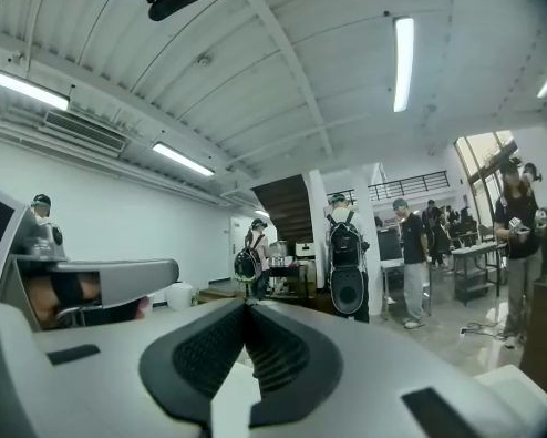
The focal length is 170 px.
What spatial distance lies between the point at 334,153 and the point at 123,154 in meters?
3.925

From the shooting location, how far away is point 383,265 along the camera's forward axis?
7.555 ft

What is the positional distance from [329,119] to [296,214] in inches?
104.33

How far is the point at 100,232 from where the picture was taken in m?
1.903

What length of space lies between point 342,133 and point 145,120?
9.912ft

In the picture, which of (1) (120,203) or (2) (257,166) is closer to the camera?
(1) (120,203)

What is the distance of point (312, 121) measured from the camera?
89.10 inches

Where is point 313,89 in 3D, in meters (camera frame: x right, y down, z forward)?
(0.534, -1.531, 1.707)

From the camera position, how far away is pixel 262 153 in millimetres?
2967

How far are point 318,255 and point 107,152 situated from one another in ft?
13.149

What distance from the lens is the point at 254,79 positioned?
1494 millimetres

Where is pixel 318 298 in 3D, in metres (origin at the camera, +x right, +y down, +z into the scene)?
(0.778, 1.329, 2.679)

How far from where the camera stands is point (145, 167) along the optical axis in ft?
9.022

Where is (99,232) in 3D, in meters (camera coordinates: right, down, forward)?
(-2.873, 0.248, 1.885)

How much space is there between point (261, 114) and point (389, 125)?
6.939 feet

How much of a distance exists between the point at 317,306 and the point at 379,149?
2903 mm

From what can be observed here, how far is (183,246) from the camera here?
3.438m

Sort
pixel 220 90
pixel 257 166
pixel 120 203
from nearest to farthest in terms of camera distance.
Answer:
pixel 220 90, pixel 120 203, pixel 257 166

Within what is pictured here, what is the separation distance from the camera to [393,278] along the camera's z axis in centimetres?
242.6

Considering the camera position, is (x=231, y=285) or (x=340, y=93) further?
(x=231, y=285)

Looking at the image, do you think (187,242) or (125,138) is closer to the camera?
(125,138)

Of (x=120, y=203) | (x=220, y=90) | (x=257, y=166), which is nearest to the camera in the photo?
(x=220, y=90)

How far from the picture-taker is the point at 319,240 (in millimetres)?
3195
